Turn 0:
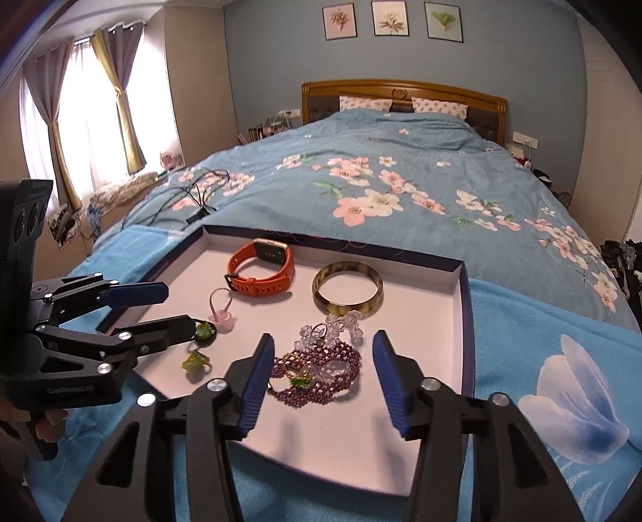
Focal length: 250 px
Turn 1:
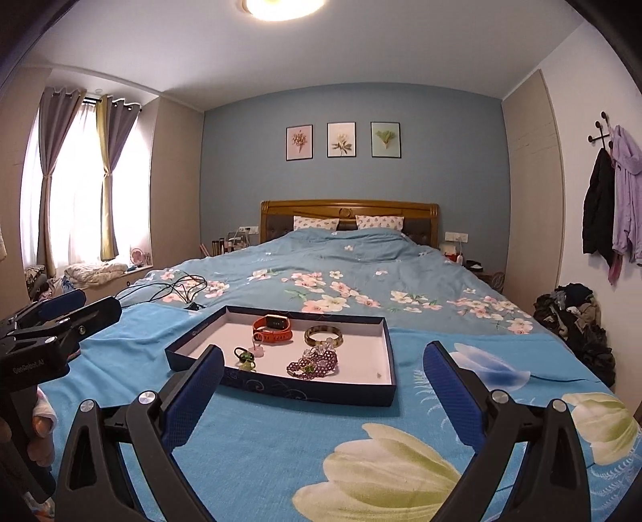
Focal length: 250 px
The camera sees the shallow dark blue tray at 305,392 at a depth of 25.0 cm.
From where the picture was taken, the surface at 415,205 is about 216.7 cm away.
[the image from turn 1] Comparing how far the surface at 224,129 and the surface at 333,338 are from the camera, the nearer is the surface at 333,338.
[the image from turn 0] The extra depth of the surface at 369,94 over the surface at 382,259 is 138.5 cm.
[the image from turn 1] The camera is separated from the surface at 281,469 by 16.2 cm.
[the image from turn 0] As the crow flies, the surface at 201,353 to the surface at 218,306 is 5.9 cm.
